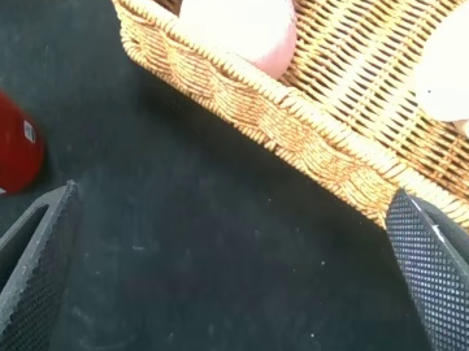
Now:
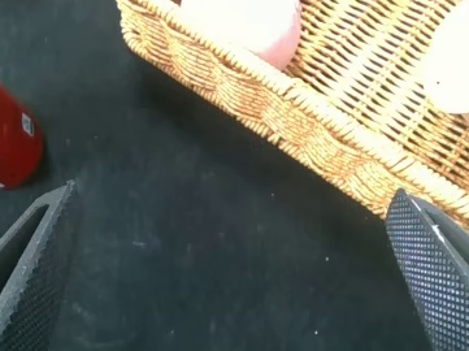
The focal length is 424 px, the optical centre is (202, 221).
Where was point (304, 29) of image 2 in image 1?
[299, 38]
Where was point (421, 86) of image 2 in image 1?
[413, 94]
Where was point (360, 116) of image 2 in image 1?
[354, 123]
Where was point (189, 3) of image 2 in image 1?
[186, 13]
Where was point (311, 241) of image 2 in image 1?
[307, 245]
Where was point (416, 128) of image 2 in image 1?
[409, 135]
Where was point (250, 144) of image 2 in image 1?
[247, 151]
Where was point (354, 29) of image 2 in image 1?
[348, 38]
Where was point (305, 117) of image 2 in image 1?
[301, 125]
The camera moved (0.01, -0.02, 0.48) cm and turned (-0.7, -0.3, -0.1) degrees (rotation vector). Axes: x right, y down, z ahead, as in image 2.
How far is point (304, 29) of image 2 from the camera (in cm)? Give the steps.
Match in image 1: (299, 38)
Lens distortion: small
Corrected for the turn = (299, 38) rotated by (0.7, 0.3, 0.1) degrees = (302, 32)
Disparity in y = 32 - 29 = 3 px, too small to triangulate
Depth by eye: about 25.4 cm
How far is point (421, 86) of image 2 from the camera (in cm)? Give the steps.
Match in image 1: (413, 94)
Lens distortion: small
Corrected for the turn = (413, 94) rotated by (0.7, 0.3, 0.1) degrees = (417, 88)
Disparity in x = 417 - 421 = -4 px, too small to triangulate
Depth by eye: about 24.2 cm
